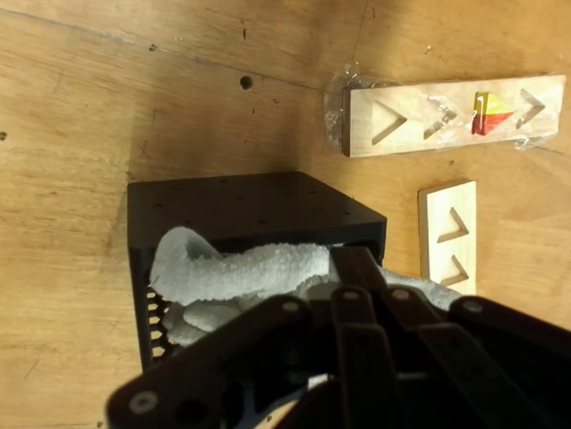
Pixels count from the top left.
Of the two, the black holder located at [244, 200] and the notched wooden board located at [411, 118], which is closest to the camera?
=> The black holder, it seems.
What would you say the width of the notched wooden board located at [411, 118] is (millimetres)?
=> 54 millimetres, roughly.
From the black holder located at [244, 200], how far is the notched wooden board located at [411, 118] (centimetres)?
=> It comes to 17.1 centimetres.
